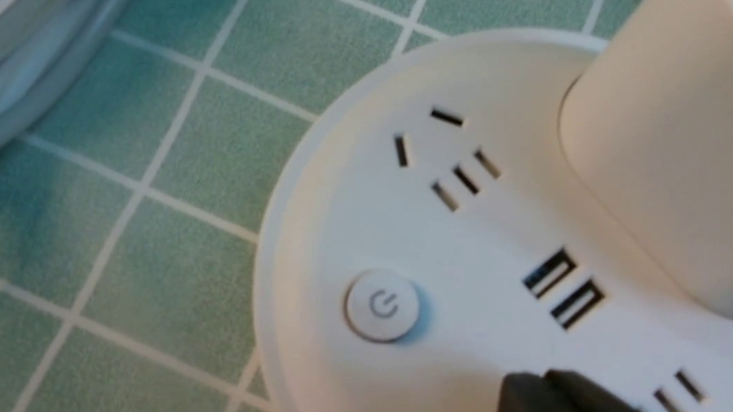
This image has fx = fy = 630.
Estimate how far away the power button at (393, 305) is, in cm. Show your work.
Actual size: about 1.5 cm
Edge pixels: (346, 305), (419, 305)
Size in the image = 419 - 346 = 73 px
Depth = focal length * actual size / size in the image = 630 * 1.5 / 73 = 12.9 cm
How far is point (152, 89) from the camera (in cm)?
17.2
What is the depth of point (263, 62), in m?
0.175
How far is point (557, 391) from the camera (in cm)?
11.1
